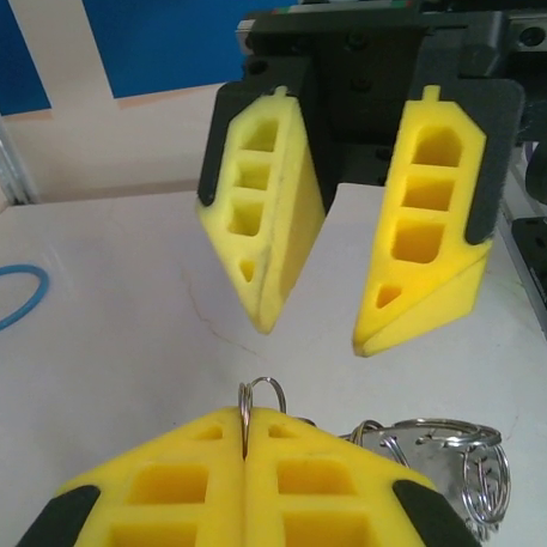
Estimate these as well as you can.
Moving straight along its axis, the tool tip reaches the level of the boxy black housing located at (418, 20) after 7.0 cm.
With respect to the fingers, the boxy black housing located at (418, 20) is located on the right.
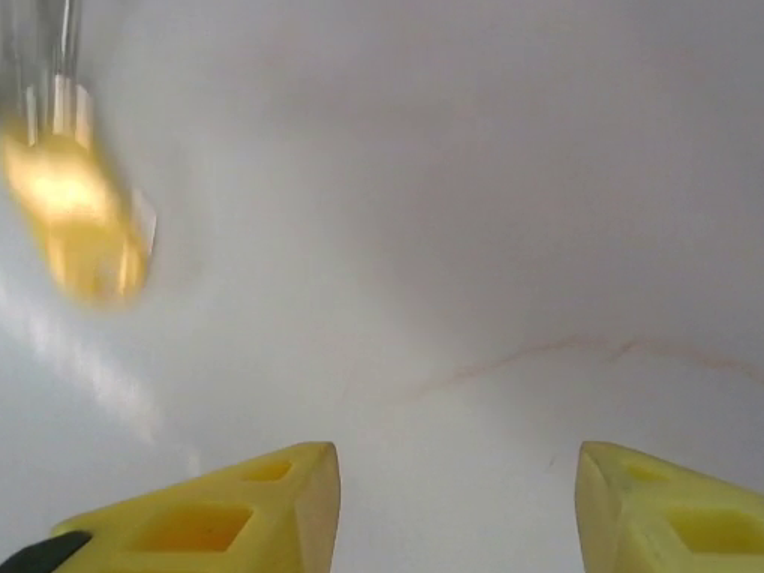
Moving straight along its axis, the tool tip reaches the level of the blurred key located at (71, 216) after 6.4 cm.
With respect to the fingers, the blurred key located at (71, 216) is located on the left.
